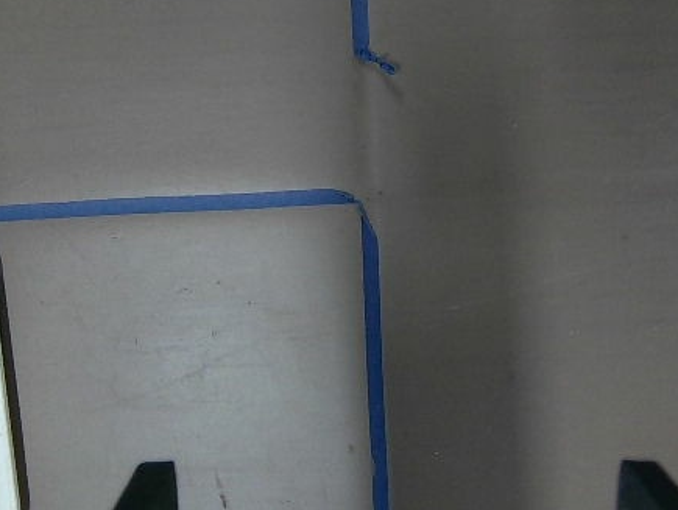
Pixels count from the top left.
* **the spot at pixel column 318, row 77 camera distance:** 43.8 centimetres
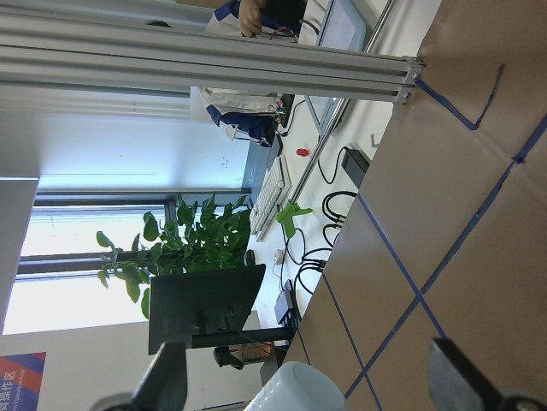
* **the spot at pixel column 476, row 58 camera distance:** 49.1 centimetres
